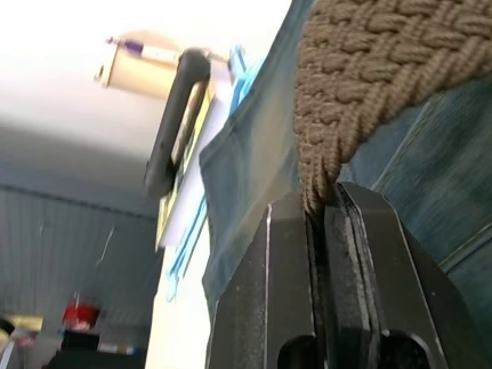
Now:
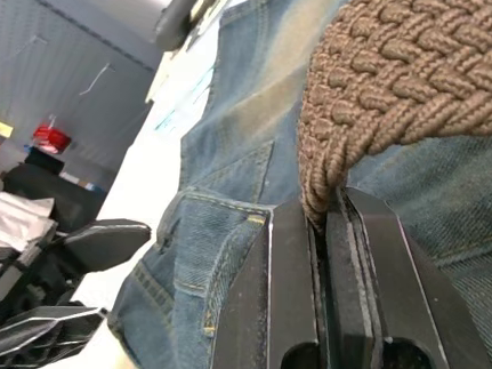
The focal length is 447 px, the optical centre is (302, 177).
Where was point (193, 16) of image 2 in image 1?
[174, 159]
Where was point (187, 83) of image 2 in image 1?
[188, 221]
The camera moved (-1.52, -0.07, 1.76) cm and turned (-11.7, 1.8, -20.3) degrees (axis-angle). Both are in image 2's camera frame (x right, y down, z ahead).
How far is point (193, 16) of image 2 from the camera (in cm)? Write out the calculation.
In image 1: (174, 159)
Lens distortion: small
Corrected for the turn = (174, 159) rotated by (11.7, -1.8, 20.3) degrees = (185, 18)
Shift in x = 185 - 193 = -8 px, too small to triangulate
Depth by eye: about 60.8 cm
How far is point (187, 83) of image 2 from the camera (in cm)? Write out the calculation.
In image 1: (188, 221)
Lens distortion: small
Corrected for the turn = (188, 221) rotated by (11.7, -1.8, 20.3) degrees = (180, 86)
Shift in x = 180 - 187 = -7 px, too small to triangulate
Depth by eye: about 60.1 cm
